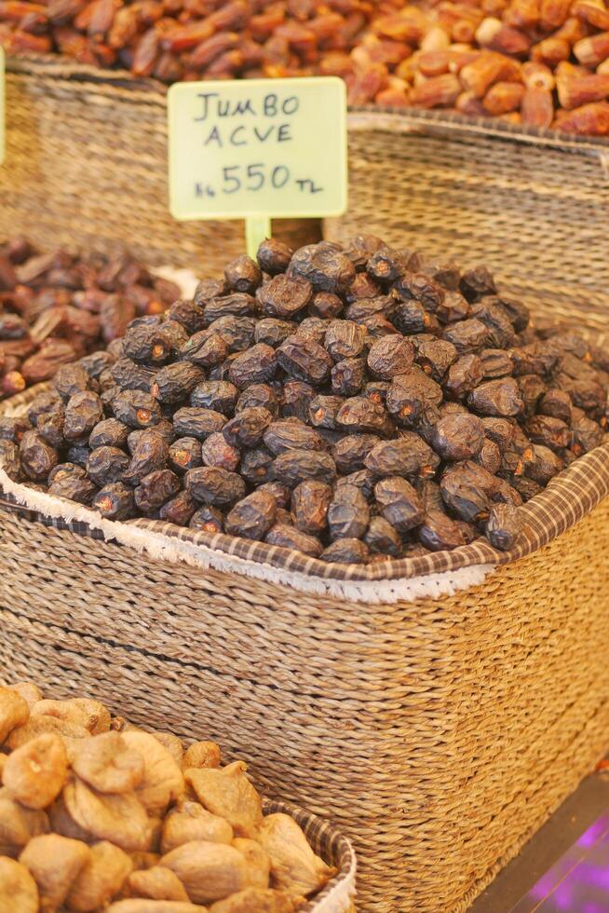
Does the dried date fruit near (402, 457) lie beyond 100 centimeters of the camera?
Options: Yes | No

No

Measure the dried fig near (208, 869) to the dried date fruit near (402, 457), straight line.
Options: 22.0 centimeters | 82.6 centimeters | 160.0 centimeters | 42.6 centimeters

22.0 centimeters

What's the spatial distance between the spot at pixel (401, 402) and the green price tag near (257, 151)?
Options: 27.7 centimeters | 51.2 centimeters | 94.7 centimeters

27.7 centimeters

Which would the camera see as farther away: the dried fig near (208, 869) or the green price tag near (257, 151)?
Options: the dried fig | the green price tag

the green price tag

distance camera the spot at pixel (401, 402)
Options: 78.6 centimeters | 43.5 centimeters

78.6 centimeters

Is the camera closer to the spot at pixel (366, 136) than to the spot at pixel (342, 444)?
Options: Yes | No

No

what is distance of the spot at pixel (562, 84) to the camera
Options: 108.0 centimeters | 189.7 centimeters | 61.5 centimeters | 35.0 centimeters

108.0 centimeters

